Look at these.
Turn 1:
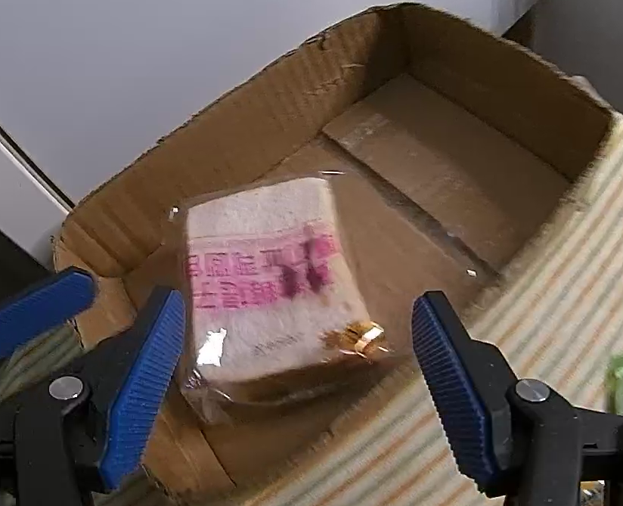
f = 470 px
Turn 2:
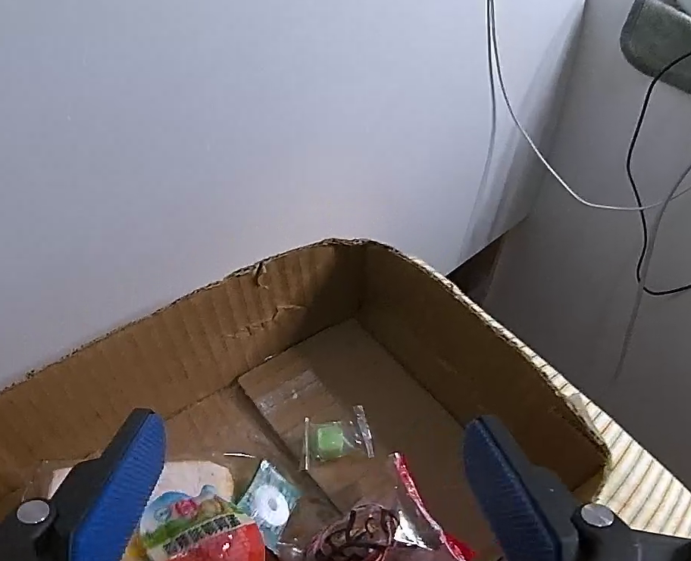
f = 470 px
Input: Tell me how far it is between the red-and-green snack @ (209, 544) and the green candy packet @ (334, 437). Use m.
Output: 0.080 meters
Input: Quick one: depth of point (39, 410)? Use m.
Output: 0.164 meters
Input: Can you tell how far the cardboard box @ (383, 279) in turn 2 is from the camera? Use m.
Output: 0.238 meters
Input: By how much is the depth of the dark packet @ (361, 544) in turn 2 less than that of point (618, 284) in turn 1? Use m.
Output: 0.059 meters
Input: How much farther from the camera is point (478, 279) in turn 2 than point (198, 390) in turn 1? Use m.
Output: 0.479 meters
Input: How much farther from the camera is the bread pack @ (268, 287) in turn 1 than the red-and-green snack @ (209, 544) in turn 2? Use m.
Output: 0.078 meters
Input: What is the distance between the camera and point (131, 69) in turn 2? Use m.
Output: 0.159 meters
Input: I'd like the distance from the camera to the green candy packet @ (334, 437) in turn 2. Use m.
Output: 0.197 meters
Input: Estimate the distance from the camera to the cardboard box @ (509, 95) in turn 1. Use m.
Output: 0.240 meters
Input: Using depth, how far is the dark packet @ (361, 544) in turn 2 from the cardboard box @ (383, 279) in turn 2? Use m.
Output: 0.132 meters
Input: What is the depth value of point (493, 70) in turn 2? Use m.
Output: 0.336 meters
